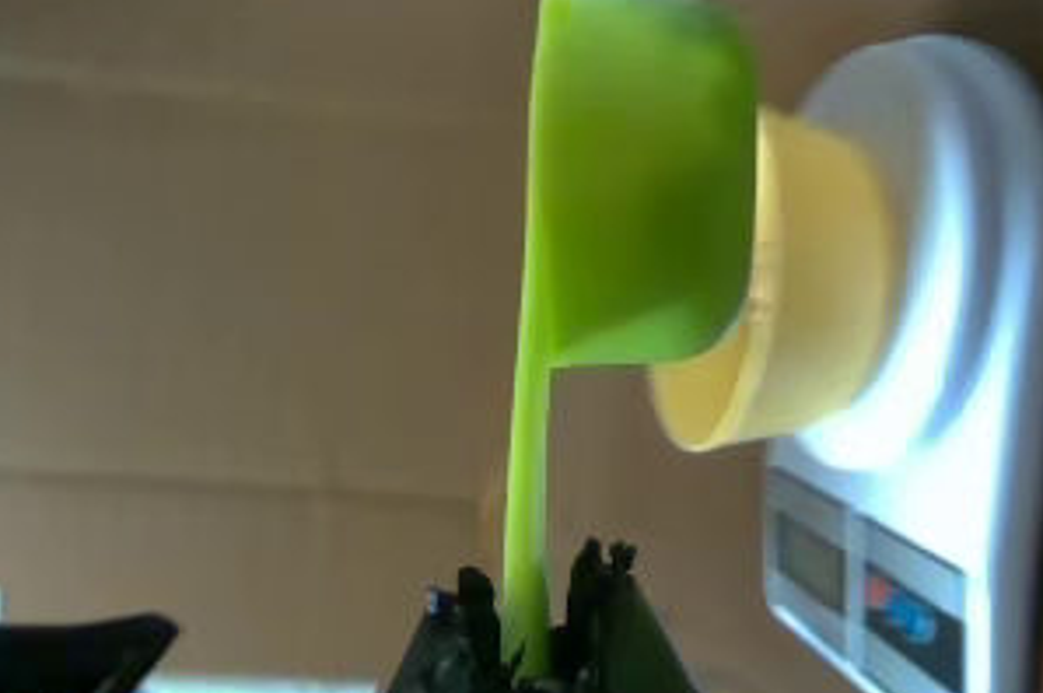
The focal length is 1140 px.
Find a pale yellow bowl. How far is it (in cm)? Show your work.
Location: (782, 372)
Edge pixels: (730, 441), (859, 150)
Apparent size = √((859 - 730)² + (441 - 150)²) = 318 px
Physical size ≈ 10.0 cm
Distance from the camera = focal length × physical size / apparent size = 1140 × 10.0 / 318 = 35.8 cm
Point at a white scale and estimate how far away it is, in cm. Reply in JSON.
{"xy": [908, 491], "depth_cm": 35.6}
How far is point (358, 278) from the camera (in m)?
1.136
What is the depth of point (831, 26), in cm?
49.5
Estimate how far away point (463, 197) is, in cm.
114.8
